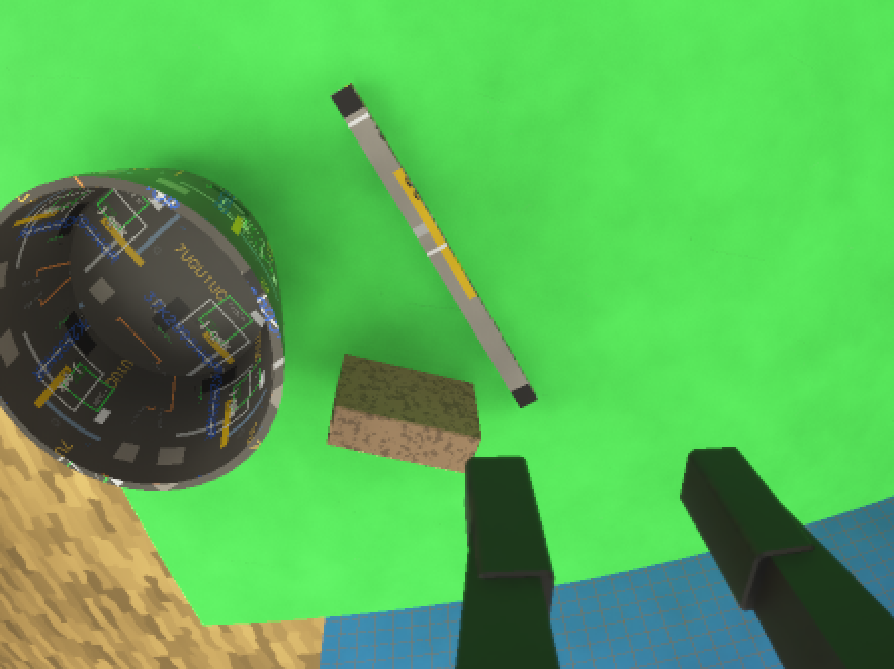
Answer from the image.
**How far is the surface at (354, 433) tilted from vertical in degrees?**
90

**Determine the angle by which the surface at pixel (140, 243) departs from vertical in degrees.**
90

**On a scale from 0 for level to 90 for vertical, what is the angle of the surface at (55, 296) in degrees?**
76

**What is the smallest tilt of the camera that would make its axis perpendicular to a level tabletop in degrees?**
28

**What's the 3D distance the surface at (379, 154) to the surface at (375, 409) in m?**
0.11

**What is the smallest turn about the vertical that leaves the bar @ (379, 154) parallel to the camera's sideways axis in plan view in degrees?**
61

